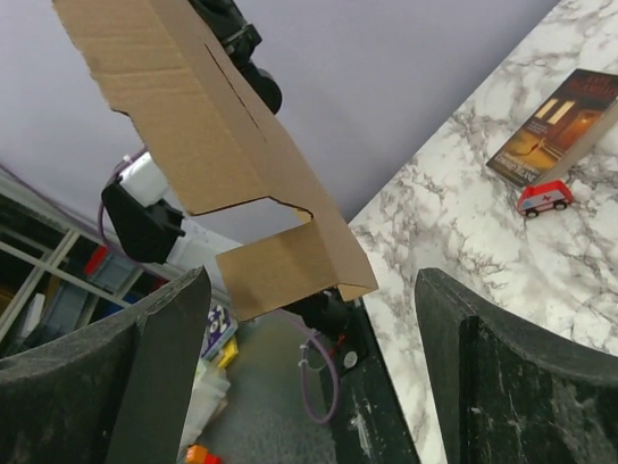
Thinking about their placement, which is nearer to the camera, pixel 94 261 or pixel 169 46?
pixel 169 46

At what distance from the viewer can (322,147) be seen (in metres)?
0.934

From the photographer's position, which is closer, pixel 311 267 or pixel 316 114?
pixel 311 267

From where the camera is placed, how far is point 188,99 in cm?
13.6

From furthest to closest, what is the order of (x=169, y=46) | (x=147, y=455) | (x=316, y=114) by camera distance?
(x=316, y=114) → (x=169, y=46) → (x=147, y=455)

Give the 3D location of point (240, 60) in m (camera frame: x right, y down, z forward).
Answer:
(-0.081, -0.202, 0.526)

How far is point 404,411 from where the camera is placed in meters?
0.604

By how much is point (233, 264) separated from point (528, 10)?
92.5 cm

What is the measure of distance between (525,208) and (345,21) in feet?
1.566

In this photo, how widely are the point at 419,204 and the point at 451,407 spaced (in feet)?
2.418

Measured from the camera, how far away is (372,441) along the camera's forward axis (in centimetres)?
62.0

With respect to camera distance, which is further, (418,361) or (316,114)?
(316,114)

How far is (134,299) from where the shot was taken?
2782mm

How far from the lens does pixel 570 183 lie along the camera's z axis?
0.573 meters

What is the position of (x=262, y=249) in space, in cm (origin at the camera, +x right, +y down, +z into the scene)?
(-1.7, 0.6, 16.8)

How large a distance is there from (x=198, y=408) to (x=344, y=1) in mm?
860

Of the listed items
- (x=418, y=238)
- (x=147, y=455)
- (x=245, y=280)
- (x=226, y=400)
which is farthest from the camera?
(x=226, y=400)

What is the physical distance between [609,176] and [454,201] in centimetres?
24.6

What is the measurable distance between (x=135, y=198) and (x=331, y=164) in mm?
455

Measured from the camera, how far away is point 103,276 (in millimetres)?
2579

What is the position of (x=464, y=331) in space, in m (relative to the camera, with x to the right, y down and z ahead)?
(0.033, 0.021, 0.095)

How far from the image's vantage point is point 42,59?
77.3 centimetres

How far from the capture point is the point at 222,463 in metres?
0.887
